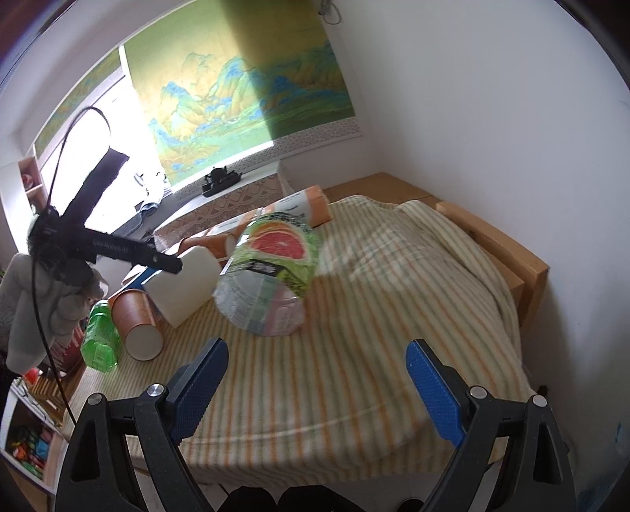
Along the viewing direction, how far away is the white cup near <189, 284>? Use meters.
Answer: The estimated depth of the white cup near <189, 284> from the camera is 0.267 m.
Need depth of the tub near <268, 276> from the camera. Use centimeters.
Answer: Relative to the camera, the tub near <268, 276> sits at a depth of 17.6 cm.
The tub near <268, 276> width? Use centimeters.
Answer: To fit around the tub near <268, 276>, the fingers should spread 7.0 cm.
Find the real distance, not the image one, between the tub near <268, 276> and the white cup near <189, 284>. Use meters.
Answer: The white cup near <189, 284> lies at a distance from the tub near <268, 276> of about 0.150 m.
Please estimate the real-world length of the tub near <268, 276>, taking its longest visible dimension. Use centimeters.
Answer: The length of the tub near <268, 276> is about 12.1 cm.
